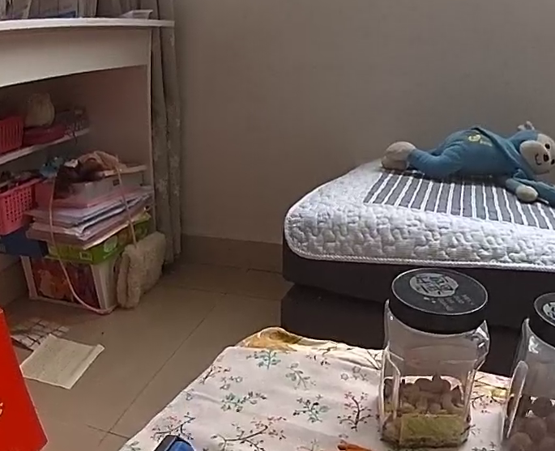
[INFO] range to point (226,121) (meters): 1.40
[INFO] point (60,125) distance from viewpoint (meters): 1.27
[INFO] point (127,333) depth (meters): 1.18
